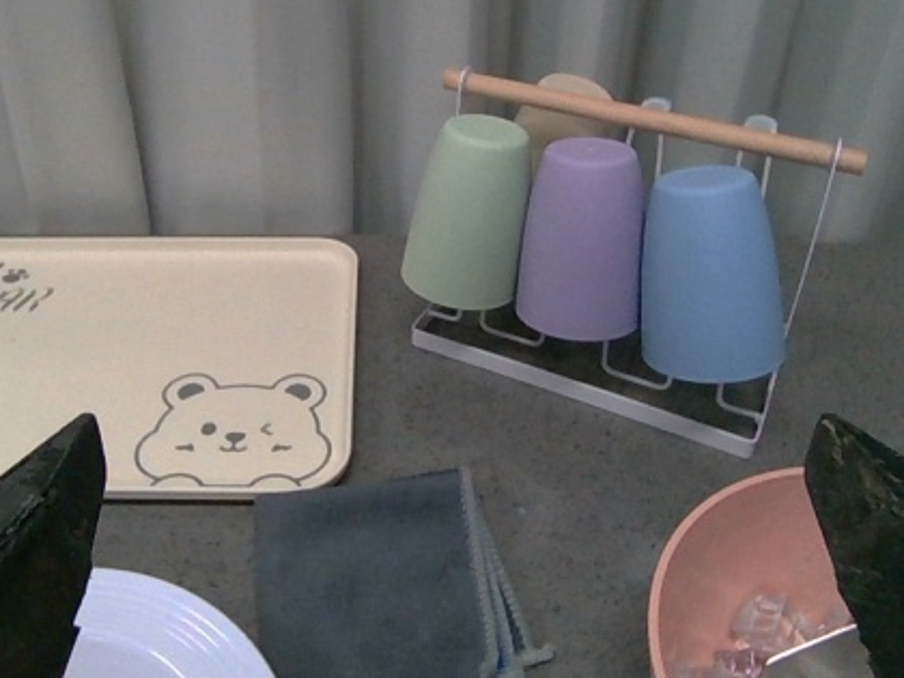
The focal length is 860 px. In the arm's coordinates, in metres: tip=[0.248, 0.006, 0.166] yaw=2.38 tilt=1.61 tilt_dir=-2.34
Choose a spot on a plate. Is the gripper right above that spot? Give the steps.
Plate: pixel (166, 676)
Spot straight below the gripper: below the image
Gap right in the image ≈ -0.102 m
Gap up in the image ≈ 0.159 m
Image right, in the arm's axes = (cos(yaw), sin(yaw)) = (cos(2.38), sin(2.38)) = (-0.724, 0.690)
Image up, in the arm's axes = (-sin(yaw), cos(yaw)) = (-0.690, -0.724)
Move = gap right * image right + gap up * image up = -0.102 * (-0.724, 0.690) + 0.159 * (-0.690, -0.724) = (-0.036, -0.185) m
New position = tip + move = (0.248, 0.006) + (-0.036, -0.185) = (0.212, -0.179) m
Distance to move = sqrt((-0.036)^2 + (-0.185)^2) = 0.188 m
Lined up (within 0.02 m)? 0.188 >= 0.02, so no
